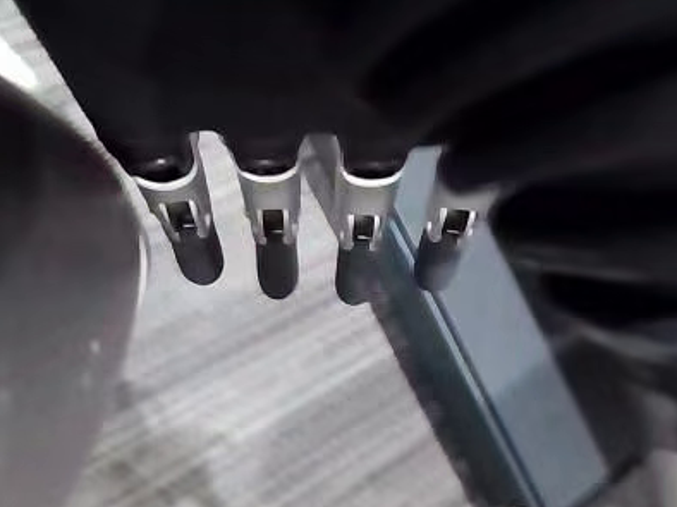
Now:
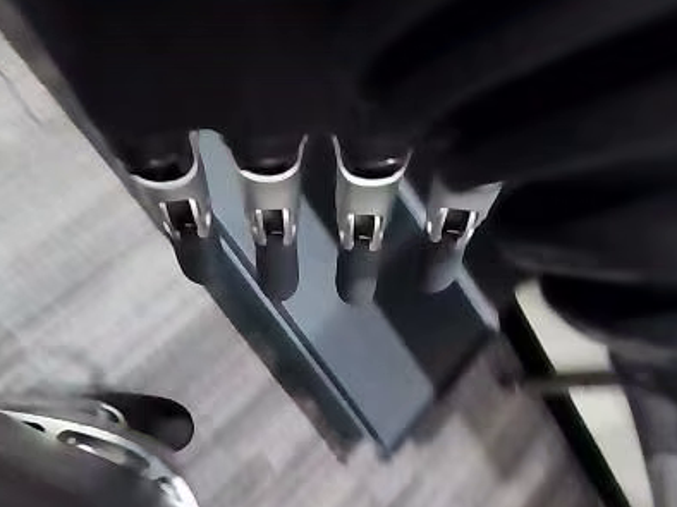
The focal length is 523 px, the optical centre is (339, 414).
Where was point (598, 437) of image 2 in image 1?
out of view
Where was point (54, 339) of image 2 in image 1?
[255, 362]
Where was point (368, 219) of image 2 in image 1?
on the gripper
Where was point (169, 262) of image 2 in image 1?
[362, 309]
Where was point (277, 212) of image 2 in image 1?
on the gripper
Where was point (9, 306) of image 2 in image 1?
[226, 328]
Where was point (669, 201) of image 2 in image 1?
on the gripper
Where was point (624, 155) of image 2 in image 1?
on the gripper
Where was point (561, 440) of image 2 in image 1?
out of view
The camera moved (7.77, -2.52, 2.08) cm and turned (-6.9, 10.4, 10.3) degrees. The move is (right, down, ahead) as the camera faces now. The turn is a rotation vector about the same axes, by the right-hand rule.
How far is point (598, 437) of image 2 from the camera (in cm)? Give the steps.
Match in image 1: out of view, so can't triangulate
Depth ≈ 86.6 cm
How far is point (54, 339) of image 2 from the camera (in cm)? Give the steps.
Match in image 1: (255, 362)
Lens distortion: small
Without the rotation = (255, 362) rotated by (6.9, -10.4, -10.3) degrees = (137, 319)
Disparity in x = 137 − 54 = 83 px
Pixels from centre = 137 − 339 = -202 px
Depth = (focal length × move right − pixels from centre × move ahead) / disparity = (523 × 7.77 − (-202) × 2.08) / 83 = (4063.71 − (-420.16)) / 83 = 4483.87 / 83 = 54.0 cm
